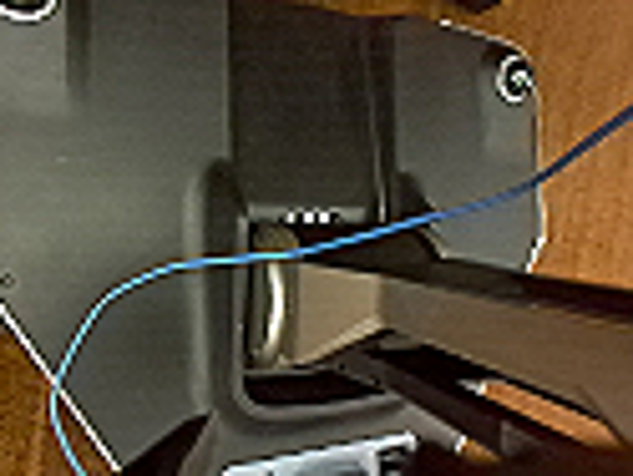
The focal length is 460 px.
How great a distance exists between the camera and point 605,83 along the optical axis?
44.41 inches

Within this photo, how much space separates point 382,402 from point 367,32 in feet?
1.335

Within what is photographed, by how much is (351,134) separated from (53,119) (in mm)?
302

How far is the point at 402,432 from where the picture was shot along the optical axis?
19.15 inches

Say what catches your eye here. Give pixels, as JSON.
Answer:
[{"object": "blue cable", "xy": [169, 270]}]

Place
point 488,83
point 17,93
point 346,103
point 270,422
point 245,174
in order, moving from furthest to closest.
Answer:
point 488,83, point 346,103, point 245,174, point 270,422, point 17,93

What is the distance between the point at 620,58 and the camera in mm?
1145

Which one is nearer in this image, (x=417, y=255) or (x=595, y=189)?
(x=417, y=255)

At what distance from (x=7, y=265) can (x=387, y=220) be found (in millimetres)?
359

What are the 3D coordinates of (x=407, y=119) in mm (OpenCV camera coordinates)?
(100, -132, 520)

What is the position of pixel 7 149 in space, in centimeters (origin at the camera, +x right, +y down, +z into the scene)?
(-24.0, -6.9, 33.9)

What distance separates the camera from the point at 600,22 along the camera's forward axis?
1.099m

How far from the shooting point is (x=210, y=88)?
413 millimetres

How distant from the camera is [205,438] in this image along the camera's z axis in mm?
116

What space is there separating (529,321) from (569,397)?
0.029 meters

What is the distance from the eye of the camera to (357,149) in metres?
0.521

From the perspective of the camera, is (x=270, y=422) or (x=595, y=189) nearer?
(x=270, y=422)

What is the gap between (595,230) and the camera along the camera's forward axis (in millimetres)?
1171
